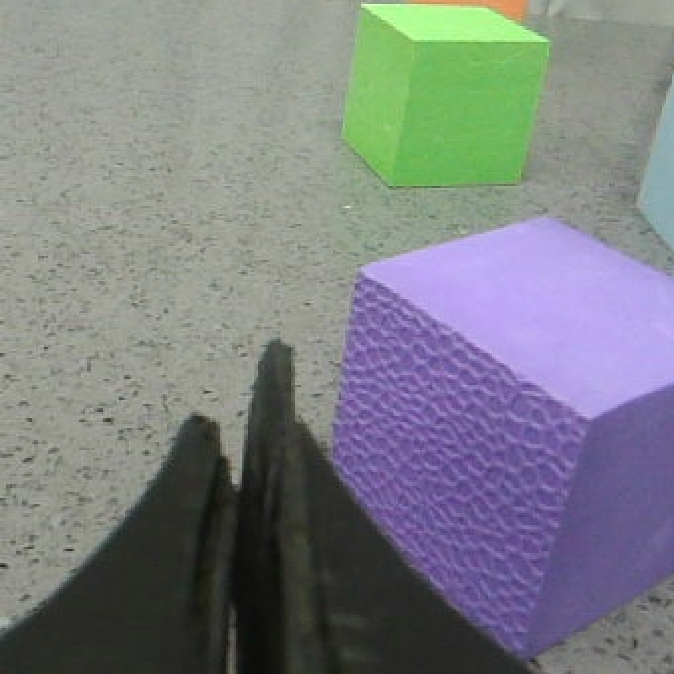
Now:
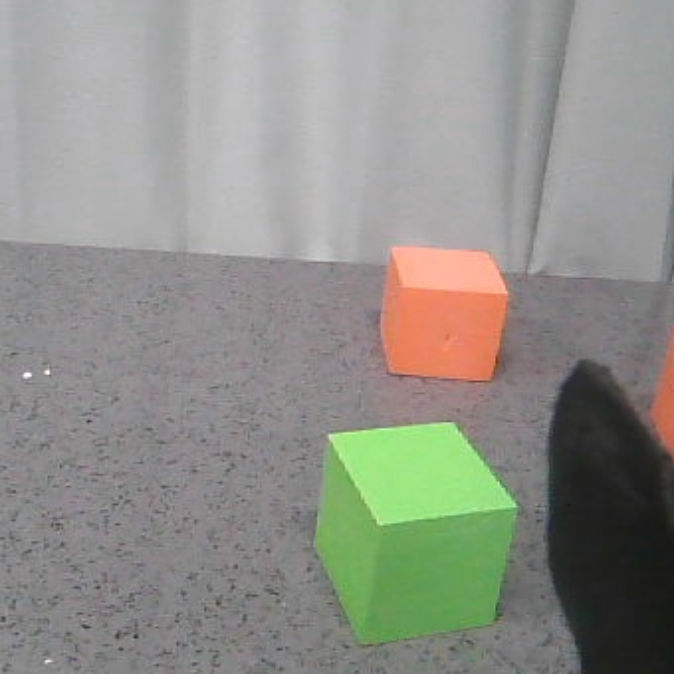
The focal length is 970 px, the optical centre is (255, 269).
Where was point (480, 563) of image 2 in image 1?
[511, 106]
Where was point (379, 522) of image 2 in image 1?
[414, 38]
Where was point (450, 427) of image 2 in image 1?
[482, 7]
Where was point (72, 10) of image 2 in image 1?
out of view
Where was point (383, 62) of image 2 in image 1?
out of view
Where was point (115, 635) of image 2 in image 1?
[148, 171]
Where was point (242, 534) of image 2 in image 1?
[269, 129]
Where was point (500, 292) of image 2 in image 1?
out of view
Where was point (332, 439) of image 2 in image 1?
[363, 6]
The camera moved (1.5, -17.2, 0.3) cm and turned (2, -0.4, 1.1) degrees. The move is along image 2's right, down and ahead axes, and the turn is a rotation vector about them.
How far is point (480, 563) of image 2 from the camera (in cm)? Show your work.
In image 1: (511, 106)
Lens distortion: small
Without the rotation = (511, 106) rotated by (-2, 0.4, -1.1) degrees = (514, 135)
Disparity in y = 135 - 563 = -428 px
Pixels from centre = 135 - 269 = -134 px
Depth = (focal length × move down - pixels from centre × move ahead) / disparity = (970 × (-17.2) - (-134) × 0.3) / (-428) = (-16684 - (-40.2)) / (-428) = -16643.8 / (-428) = 38.9 cm
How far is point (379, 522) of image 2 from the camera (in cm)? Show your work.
In image 1: (414, 38)
Lens distortion: small
Without the rotation = (414, 38) rotated by (-2, 0.4, -1.1) degrees = (416, 70)
Disparity in y = 70 - 522 = -452 px
Pixels from centre = 70 - 269 = -199 px
Depth = (focal length × move down - pixels from centre × move ahead) / disparity = (970 × (-17.2) - (-199) × 0.3) / (-452) = (-16684 - (-59.7)) / (-452) = -16624.3 / (-452) = 36.8 cm
